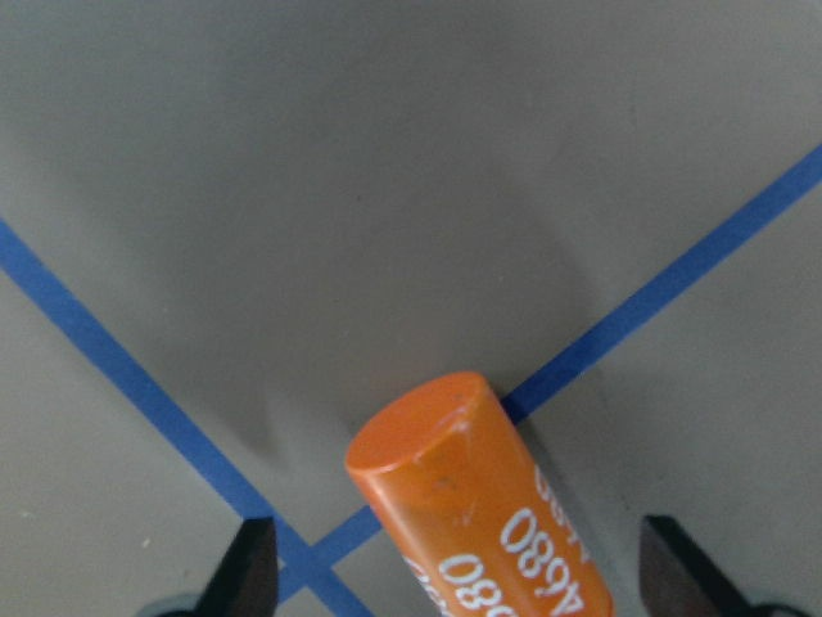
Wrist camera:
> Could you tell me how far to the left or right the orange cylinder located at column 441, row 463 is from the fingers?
Left 0.6 centimetres.
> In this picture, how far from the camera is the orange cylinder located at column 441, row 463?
14.4 centimetres.
